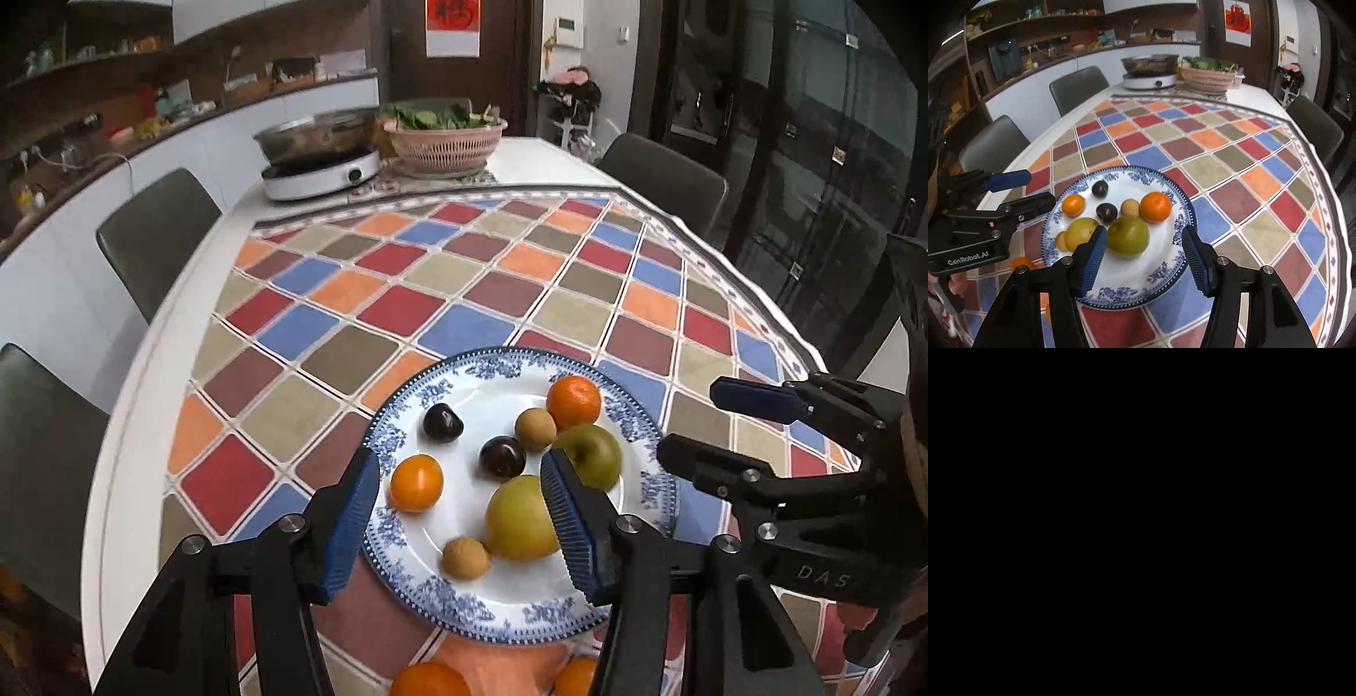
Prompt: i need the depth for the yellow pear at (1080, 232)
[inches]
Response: 6.4 in

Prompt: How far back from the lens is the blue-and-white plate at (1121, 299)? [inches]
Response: 5.6 in

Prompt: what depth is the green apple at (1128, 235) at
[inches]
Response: 6.3 in

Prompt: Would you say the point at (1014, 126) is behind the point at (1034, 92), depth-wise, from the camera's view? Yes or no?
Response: no

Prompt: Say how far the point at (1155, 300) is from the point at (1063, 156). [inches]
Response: 13.4 in

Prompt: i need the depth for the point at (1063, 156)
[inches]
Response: 13.6 in

